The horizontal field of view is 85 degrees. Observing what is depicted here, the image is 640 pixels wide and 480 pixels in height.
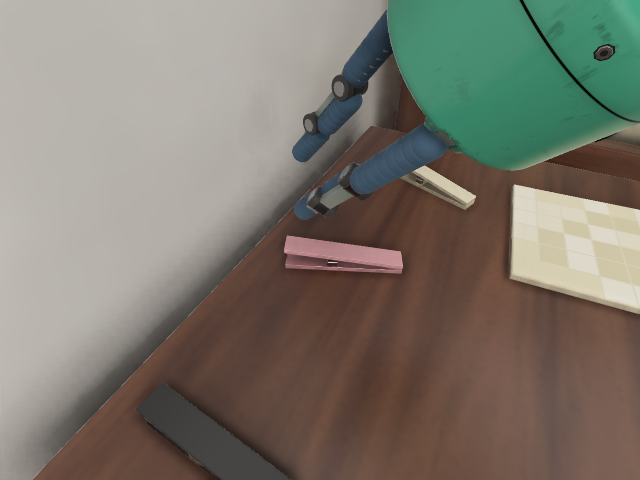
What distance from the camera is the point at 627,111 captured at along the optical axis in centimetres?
10.1

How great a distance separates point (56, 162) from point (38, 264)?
0.046 metres

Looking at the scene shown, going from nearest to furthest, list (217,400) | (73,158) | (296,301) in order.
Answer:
(73,158) < (217,400) < (296,301)

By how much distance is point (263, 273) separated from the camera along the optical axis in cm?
25.5

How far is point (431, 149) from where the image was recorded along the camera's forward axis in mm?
141

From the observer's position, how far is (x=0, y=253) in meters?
0.140

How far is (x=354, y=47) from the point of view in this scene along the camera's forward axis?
1.249 feet

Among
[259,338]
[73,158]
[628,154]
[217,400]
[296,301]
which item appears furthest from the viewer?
[628,154]

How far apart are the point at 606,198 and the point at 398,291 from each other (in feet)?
0.790

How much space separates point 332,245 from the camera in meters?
0.256

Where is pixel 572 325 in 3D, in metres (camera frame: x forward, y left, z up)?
(0.223, -0.160, -0.054)

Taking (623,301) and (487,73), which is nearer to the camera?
(487,73)

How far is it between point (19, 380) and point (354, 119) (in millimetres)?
403

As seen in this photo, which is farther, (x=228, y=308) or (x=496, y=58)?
(x=228, y=308)

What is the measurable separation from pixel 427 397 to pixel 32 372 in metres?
0.197

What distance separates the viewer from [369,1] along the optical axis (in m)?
0.379

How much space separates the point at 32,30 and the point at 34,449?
19.6 cm

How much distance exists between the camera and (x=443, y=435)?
17.4 centimetres

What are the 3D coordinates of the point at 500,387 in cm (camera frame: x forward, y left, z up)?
(19.3, -9.9, -8.1)

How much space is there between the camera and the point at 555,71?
0.312 ft

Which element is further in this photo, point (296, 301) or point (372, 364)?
point (296, 301)

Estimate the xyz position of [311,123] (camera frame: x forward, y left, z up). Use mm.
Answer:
(239, 6, 79)

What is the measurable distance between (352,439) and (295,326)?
7.3cm
